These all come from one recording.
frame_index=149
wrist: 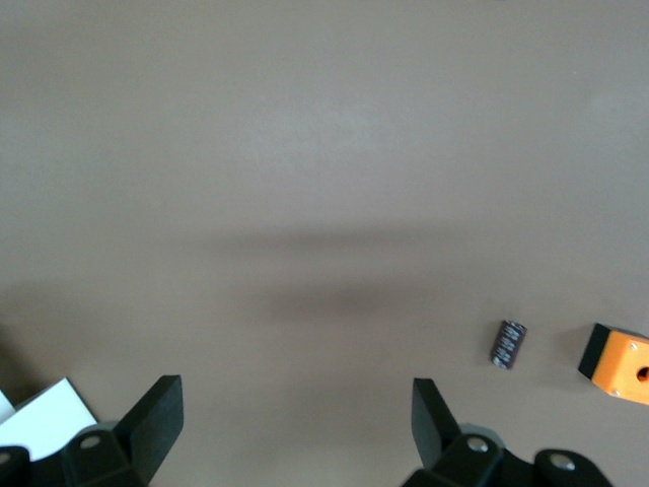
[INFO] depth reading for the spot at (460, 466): 9.7 centimeters
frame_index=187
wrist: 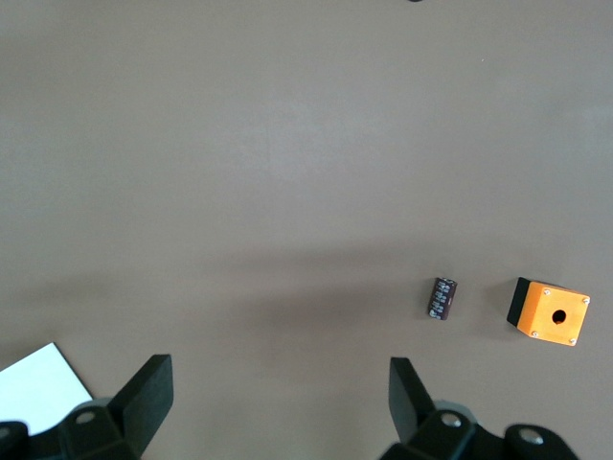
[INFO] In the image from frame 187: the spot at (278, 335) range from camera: 60.4 centimeters
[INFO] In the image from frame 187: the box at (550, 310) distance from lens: 53.3 centimeters
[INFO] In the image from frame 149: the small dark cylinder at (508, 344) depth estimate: 53.2 centimeters
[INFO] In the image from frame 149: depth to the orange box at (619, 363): 49.8 centimeters
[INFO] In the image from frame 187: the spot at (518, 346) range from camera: 60.4 centimeters
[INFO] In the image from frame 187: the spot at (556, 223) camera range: 57.8 centimeters
